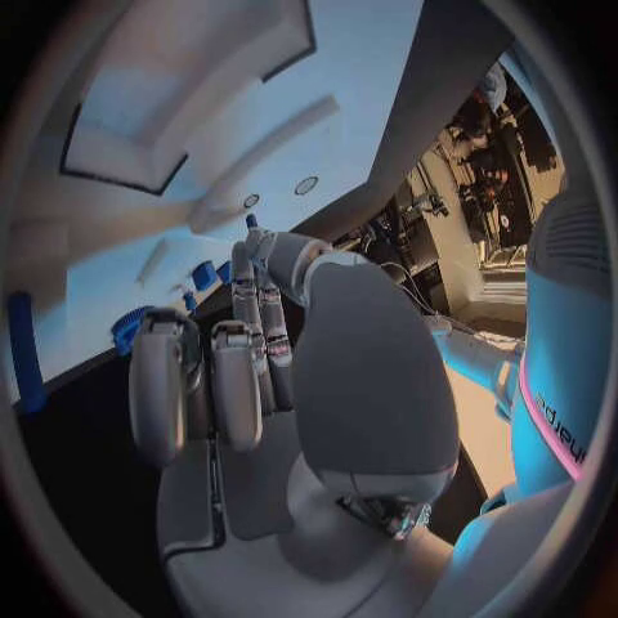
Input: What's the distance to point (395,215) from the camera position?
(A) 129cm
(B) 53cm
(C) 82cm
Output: (B)
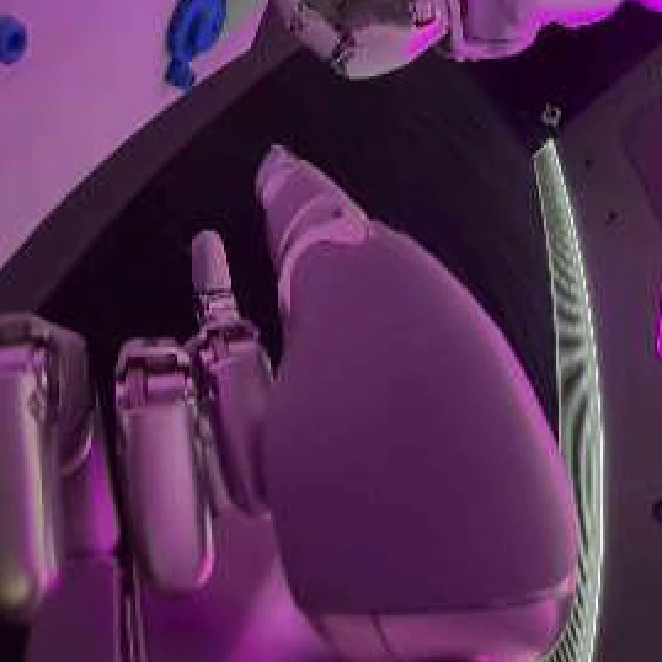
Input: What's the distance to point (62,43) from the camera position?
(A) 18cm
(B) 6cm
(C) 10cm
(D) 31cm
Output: (C)
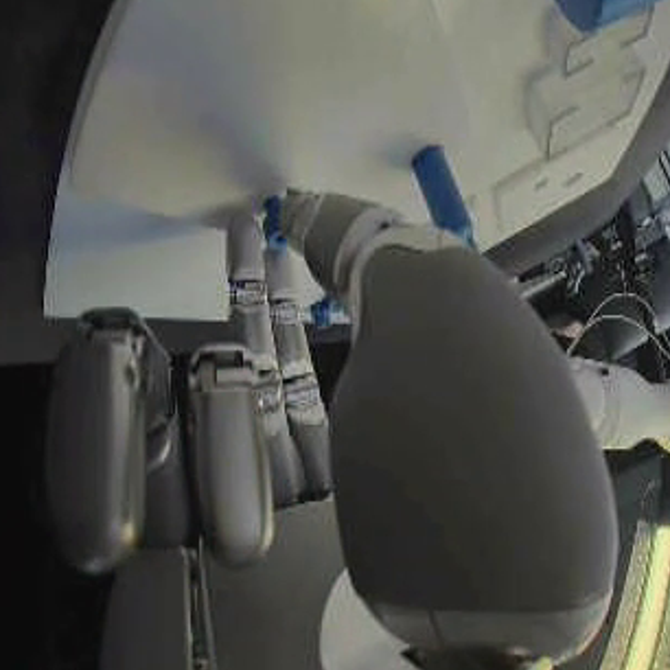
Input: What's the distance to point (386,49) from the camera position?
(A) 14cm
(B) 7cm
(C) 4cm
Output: (B)
